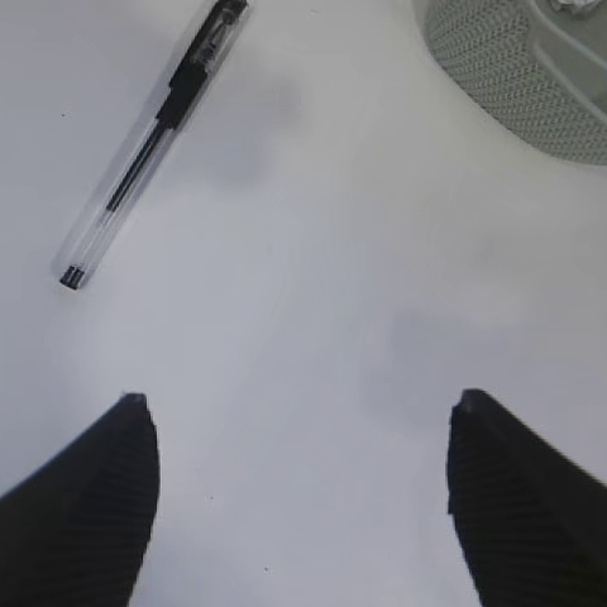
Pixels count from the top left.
Query: For alignment with the basket at (557, 87), what lateral step should the arm take? Report lengths in centimeters. A rough figure will do. Answer in a sentence.
Result: The left-right offset of the basket at (557, 87) with respect to the end effector is 11 centimetres right.
Query: What depth would a depth sensor at the camera report for the basket at (557, 87)? Report lengths in centimeters. A rough figure will do. Answer in a sentence.
Result: Along the camera's viewing axis, the basket at (557, 87) is 26 centimetres out.
Query: Vertical misalignment, gripper frame, to the basket at (557, 87): how much and which way? Report lengths in centimeters. A rough figure will do. Answer in a sentence.
Result: In the gripper frame, the basket at (557, 87)'s up/down displacement from the approach line is 4 centimetres up.
